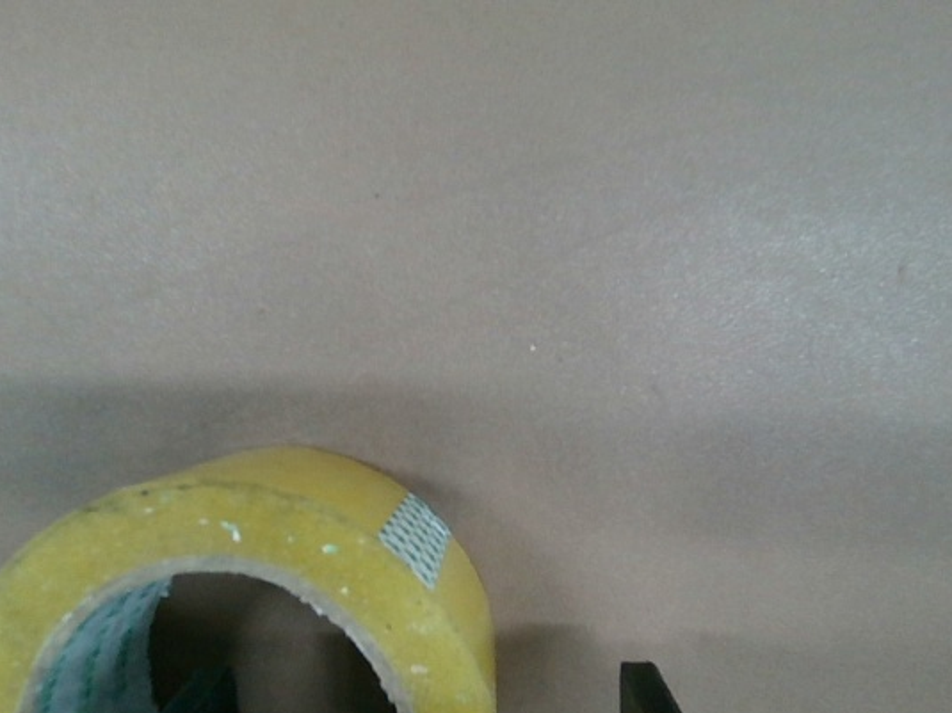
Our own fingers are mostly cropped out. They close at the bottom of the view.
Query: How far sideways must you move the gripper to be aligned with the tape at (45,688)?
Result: About 7.3 centimetres left, I think.
